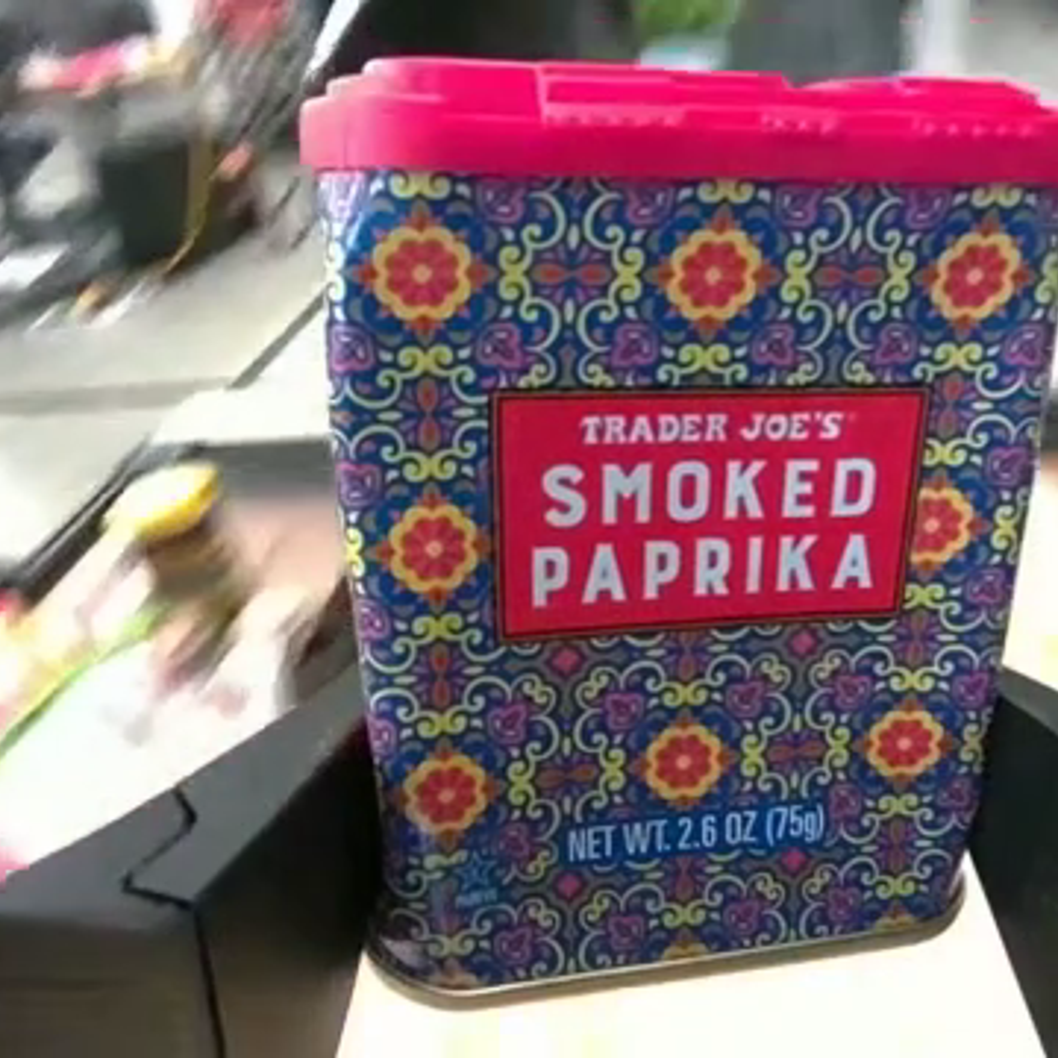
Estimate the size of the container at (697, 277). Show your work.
True size ≈ 7.8 cm
Opposite edges: (695, 74), (695, 956)
Apparent size = 956 - 74 = 882 px
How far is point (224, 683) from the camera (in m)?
0.429
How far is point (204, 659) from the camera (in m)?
0.438
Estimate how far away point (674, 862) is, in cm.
8.8
